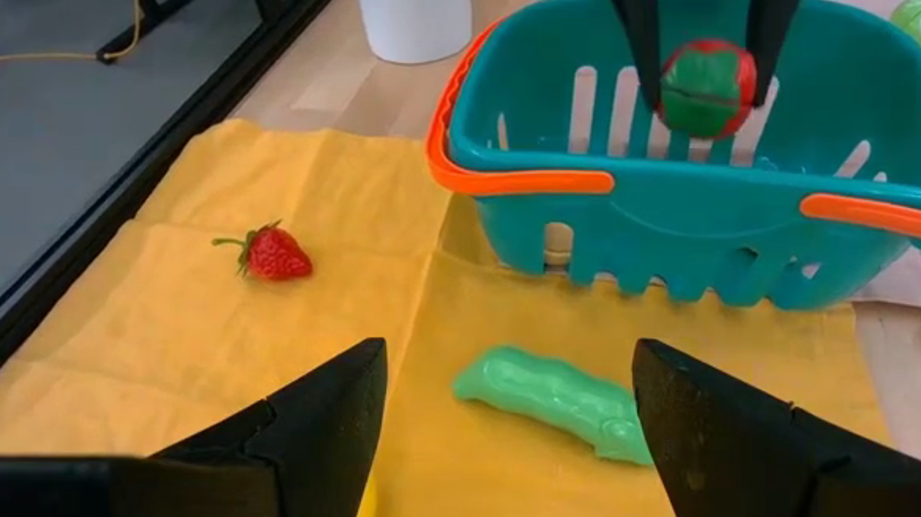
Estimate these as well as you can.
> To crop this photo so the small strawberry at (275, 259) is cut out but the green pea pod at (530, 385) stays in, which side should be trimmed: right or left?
Left
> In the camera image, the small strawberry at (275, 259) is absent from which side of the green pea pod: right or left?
Right
